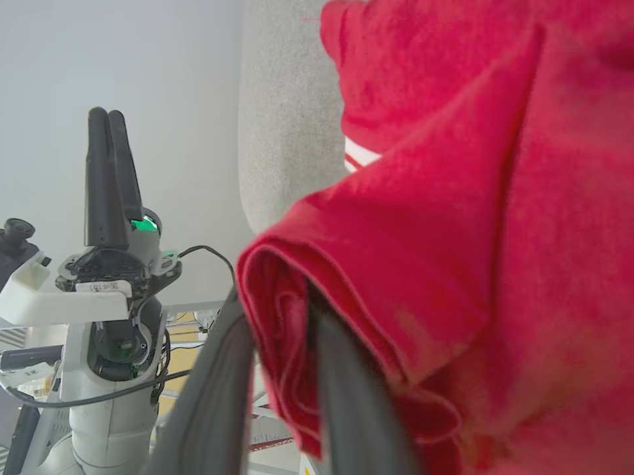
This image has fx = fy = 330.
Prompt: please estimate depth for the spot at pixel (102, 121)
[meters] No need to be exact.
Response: 0.19 meters

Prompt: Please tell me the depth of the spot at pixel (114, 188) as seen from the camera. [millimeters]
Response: 190 millimeters

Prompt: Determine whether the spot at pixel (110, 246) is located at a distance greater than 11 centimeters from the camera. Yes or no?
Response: yes

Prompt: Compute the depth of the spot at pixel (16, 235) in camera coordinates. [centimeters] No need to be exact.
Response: 20 centimeters

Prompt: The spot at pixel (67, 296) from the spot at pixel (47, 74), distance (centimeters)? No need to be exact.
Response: 52 centimeters

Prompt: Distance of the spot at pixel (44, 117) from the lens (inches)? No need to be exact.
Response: 19 inches

